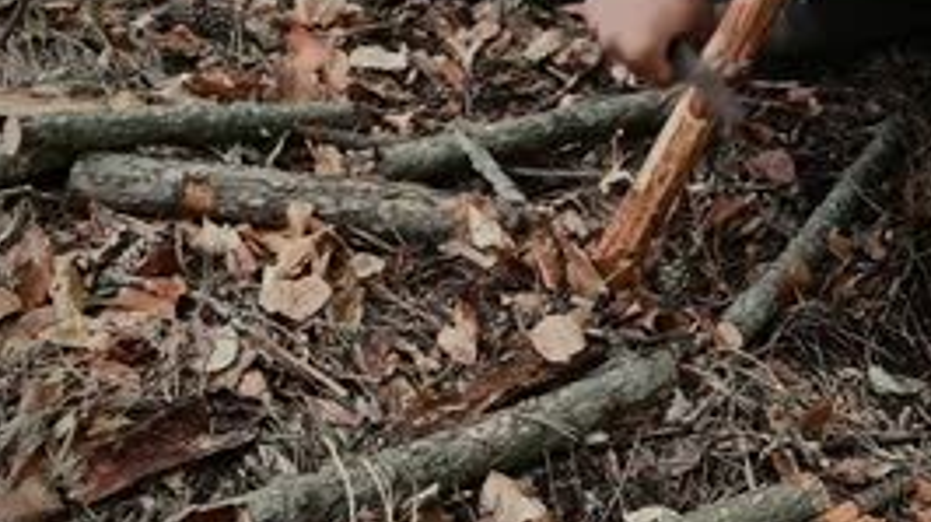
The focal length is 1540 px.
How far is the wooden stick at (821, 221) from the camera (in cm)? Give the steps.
Opposite edges: (903, 125), (720, 345)
Actual span ≈ 43.7 cm
Span in the image = sqrt((903 - 720)^2 + (345 - 125)^2) = 286 px
Depth = focal length * actual span / span in the image = 1540 * 43.7 / 286 = 235.3 cm
